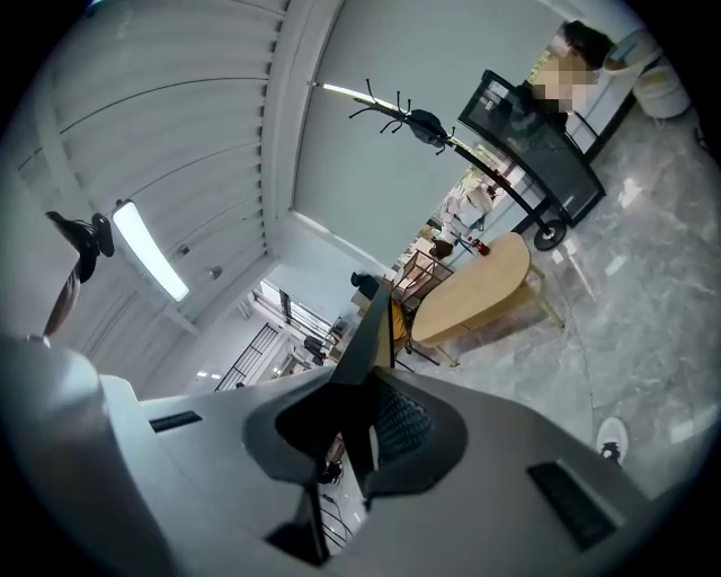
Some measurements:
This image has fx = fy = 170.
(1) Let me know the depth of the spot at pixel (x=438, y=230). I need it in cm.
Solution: about 175.1 centimeters
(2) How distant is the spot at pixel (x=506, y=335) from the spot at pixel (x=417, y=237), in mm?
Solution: about 1732 millimeters
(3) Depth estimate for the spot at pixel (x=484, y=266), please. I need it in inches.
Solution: about 34.4 inches
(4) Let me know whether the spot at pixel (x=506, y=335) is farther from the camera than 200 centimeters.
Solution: no
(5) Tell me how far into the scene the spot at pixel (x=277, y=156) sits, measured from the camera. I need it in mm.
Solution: about 1670 millimeters
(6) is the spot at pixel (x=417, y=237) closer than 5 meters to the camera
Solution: yes
